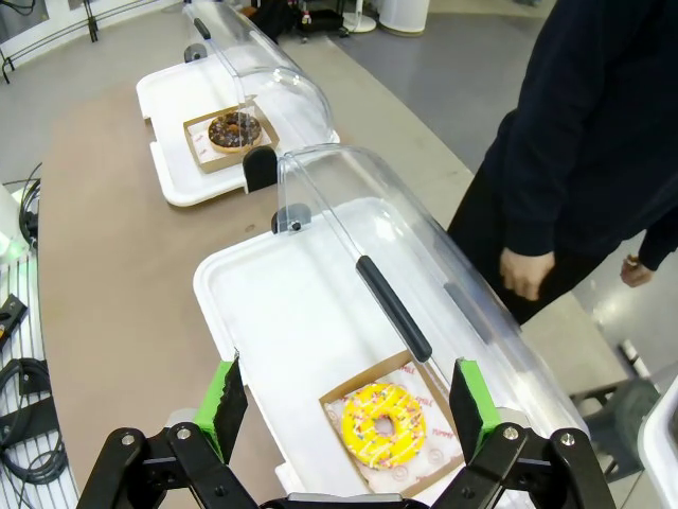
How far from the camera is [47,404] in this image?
0.489 meters

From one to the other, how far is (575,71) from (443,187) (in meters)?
1.582

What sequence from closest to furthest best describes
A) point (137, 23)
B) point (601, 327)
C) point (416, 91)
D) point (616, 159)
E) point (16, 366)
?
point (616, 159) < point (16, 366) < point (601, 327) < point (416, 91) < point (137, 23)

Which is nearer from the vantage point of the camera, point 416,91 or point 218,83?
point 218,83

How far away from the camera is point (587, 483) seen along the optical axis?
0.209 feet

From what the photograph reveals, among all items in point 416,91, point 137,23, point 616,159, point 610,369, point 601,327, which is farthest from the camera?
point 137,23

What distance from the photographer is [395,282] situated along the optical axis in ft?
0.960

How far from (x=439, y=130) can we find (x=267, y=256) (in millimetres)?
1932

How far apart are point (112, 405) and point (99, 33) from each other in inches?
161.74

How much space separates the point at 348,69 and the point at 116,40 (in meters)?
2.257

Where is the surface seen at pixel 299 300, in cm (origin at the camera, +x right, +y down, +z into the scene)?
(-5.0, 4.8, 48.4)

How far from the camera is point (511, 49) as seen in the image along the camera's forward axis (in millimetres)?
2969

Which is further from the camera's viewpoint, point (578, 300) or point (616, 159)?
point (578, 300)

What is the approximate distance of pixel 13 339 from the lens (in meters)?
0.554

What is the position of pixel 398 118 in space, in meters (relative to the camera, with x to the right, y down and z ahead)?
(0.354, -0.854, 2.145)

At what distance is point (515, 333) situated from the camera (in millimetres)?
305

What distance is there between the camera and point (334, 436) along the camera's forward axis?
1.296ft

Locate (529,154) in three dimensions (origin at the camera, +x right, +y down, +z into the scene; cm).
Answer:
(22.9, -13.0, 41.1)

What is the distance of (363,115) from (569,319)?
5.142ft

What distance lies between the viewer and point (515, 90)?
251.6 cm

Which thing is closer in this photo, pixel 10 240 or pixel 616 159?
pixel 616 159

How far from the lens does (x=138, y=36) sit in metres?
2.713

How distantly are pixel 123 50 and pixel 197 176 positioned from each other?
306.1 centimetres
